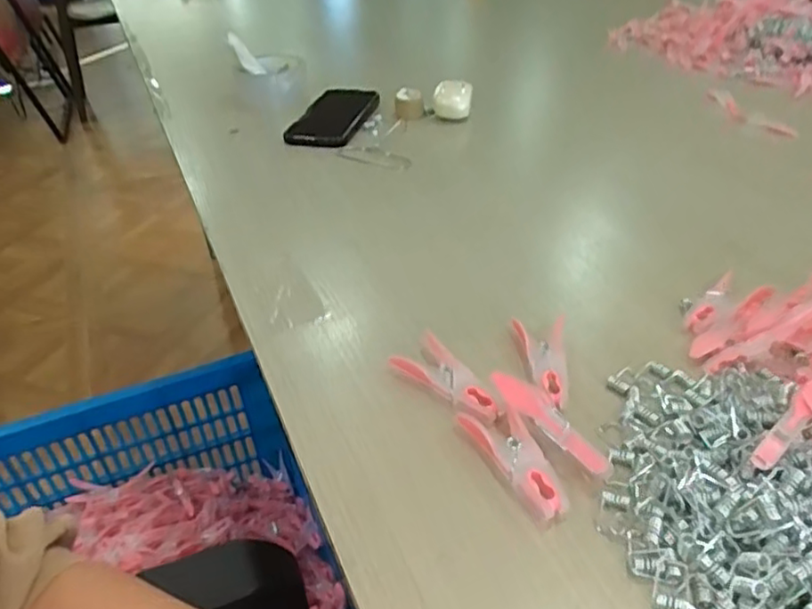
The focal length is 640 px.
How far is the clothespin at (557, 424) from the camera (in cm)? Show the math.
Endpoints: (492, 373), (609, 468)
Real size ≈ 8.4 cm
Size in pixels = √((609 − 492)² + (468 − 373)²) = 151 px
Distance = focal length × real size / size in pixels = 640 × 8.4 / 151 = 35.6 cm
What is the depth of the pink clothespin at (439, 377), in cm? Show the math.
Endpoints: (423, 338), (501, 414)
Real size ≈ 6.5 cm
Size in pixels = √((501 − 423)² + (414 − 338)²) = 109 px
Distance = focal length × real size / size in pixels = 640 × 6.5 / 109 = 38.2 cm
